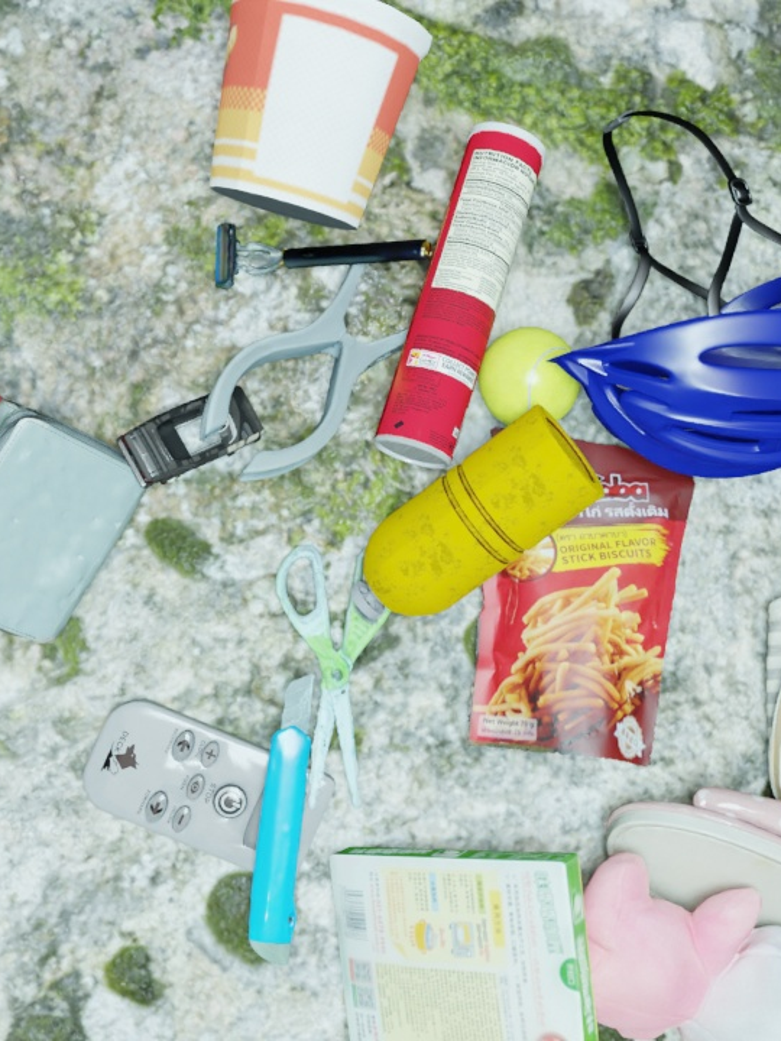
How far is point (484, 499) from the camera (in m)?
0.784
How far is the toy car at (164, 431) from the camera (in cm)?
82.4
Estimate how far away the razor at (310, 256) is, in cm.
84.0
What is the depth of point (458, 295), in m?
0.806
